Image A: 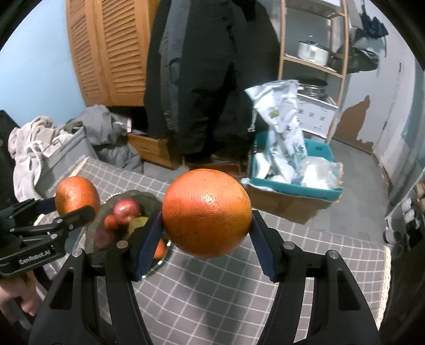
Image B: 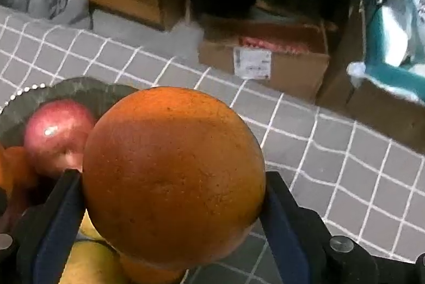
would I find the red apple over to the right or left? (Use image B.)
Left.
